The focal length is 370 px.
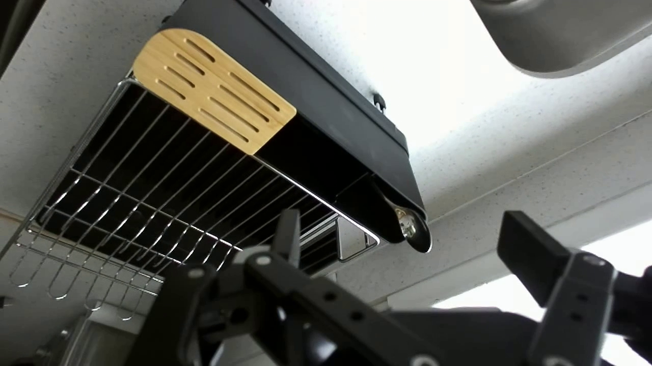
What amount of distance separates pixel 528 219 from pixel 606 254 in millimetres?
453

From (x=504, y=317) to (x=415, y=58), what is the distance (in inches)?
16.89

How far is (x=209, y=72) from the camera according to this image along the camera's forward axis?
268 mm

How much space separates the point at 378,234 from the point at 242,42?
234mm

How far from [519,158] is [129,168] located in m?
0.57

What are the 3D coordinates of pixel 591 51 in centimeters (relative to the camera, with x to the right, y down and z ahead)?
(35.0, -17.8, 49.6)

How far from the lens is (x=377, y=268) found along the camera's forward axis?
726 mm

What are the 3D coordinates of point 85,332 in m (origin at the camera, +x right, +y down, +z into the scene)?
(-0.542, 0.332, 0.837)

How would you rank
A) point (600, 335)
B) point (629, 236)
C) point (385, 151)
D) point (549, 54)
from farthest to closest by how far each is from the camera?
point (549, 54) > point (629, 236) > point (385, 151) > point (600, 335)

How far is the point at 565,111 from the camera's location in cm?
53.6

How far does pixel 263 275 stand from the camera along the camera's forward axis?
10.9cm

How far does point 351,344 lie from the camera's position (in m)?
0.08

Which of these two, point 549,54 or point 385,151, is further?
point 549,54

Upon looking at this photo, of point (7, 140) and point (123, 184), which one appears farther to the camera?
point (7, 140)

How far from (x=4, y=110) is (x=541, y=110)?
2.430 ft

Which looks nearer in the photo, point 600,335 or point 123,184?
point 600,335

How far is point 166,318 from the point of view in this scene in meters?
0.09

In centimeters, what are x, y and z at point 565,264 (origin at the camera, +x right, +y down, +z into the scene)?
(7.8, 2.6, 12.2)

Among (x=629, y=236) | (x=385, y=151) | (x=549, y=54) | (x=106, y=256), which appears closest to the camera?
(x=385, y=151)

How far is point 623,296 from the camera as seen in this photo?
4.36 inches

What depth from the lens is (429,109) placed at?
52.6 centimetres

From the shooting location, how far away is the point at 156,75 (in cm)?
26.8

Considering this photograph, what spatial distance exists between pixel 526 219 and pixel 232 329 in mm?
117
